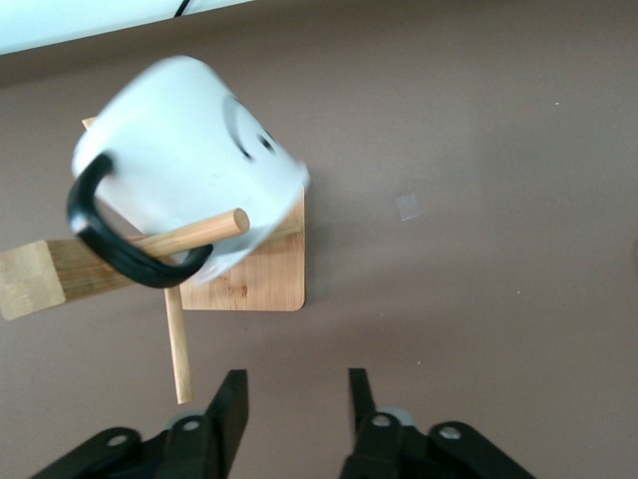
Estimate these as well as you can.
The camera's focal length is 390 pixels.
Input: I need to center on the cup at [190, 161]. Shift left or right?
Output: I'm going with left.
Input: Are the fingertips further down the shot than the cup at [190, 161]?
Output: Yes.
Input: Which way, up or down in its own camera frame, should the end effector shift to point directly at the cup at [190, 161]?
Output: In the picture, up.
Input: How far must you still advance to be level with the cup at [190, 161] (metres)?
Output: The cup at [190, 161]: 0.018 m.
